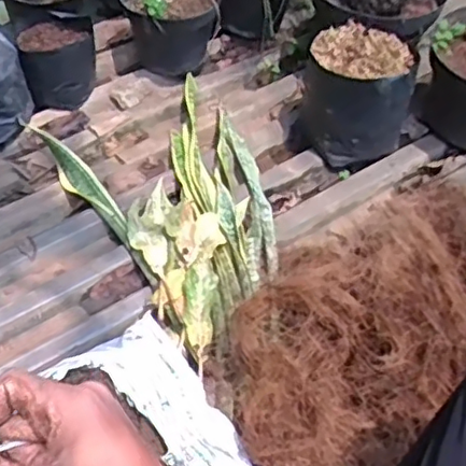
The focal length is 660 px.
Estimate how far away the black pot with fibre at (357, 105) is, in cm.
103.2
